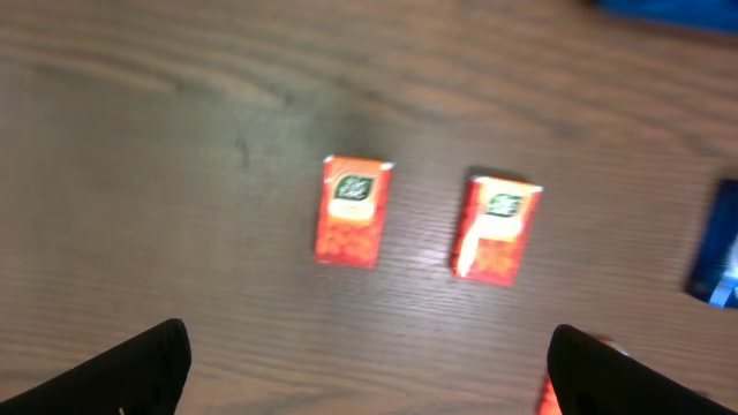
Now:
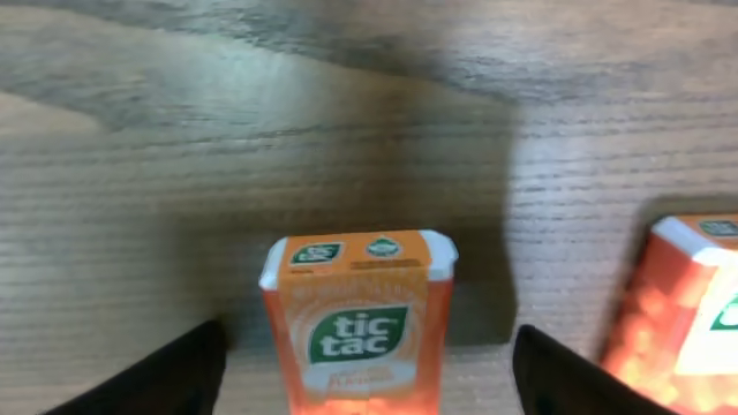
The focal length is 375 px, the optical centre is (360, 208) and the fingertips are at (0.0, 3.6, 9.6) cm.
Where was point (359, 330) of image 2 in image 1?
[354, 186]
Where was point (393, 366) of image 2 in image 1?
[365, 206]
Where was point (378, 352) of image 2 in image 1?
[360, 197]
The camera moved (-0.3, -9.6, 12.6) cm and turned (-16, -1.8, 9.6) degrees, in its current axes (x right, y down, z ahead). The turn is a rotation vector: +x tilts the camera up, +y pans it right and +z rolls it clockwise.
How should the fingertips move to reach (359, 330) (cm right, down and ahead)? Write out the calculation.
In image 1: (354, 186)
Lens distortion: small
Corrected for the turn = (354, 186) rotated by (16, 1.8, -9.6) degrees = (353, 77)
Parallax in y = 77 − 330 = -253 px
Pixels from centre = 77 − 208 = -131 px
Depth = (focal length × move down − pixels from centre × move ahead) / parallax = (375 × (-9.6) − (-131) × 12.6) / (-253) = (-3600 − (-1650.6)) / (-253) = -1949.4 / (-253) = 7.7 cm
Right of the camera = (x − centre x) × depth / focal length = (359 − 360) × 7.7 / 375 = 0.0 cm
Down from the camera = (y − centre y) × depth / focal length = (330 − 208) × 7.7 / 375 = 2.5 cm
From the fingertips = (right, down, depth) − fingertips = (0.0, 2.5, 7.7) − (0.0, 3.6, 9.6) = (0.0, -1.1, -1.9) cm
Between the fingers? no
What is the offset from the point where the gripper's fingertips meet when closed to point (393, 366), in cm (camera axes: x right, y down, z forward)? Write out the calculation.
In image 1: (365, 206)
Lens distortion: small
Corrected for the turn = (365, 206) rotated by (16, 1.8, -9.6) degrees = (368, 97)
Parallax in y = 97 − 366 = -269 px
Pixels from centre = 97 − 208 = -111 px
Depth = (focal length × move down − pixels from centre × move ahead) / parallax = (375 × (-9.6) − (-111) × 12.6) / (-269) = (-3600 − (-1398.6)) / (-269) = -2201.4 / (-269) = 8.2 cm
Right of the camera = (x − centre x) × depth / focal length = (393 − 360) × 8.2 / 375 = 0.7 cm
Down from the camera = (y − centre y) × depth / focal length = (366 − 208) × 8.2 / 375 = 3.5 cm
From the fingertips = (right, down, depth) − fingertips = (0.7, 3.5, 8.2) − (0.0, 3.6, 9.6) = (0.7, -0.1, -1.4) cm
Between the fingers? yes
